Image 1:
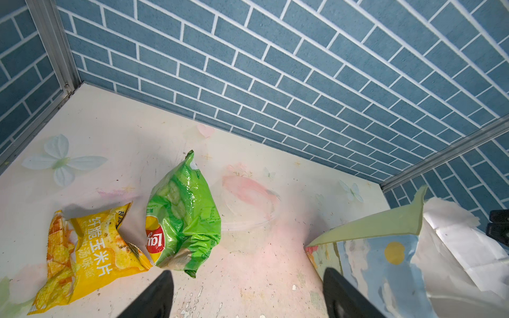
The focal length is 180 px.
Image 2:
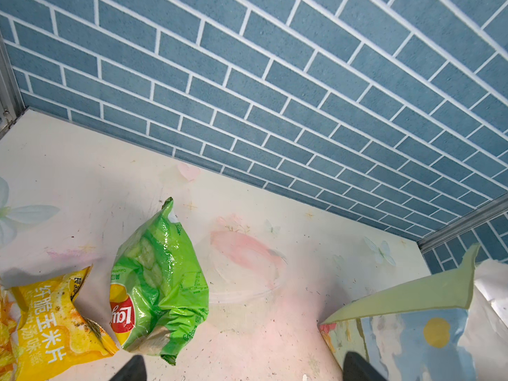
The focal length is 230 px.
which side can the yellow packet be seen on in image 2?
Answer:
left
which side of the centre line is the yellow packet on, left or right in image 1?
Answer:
left
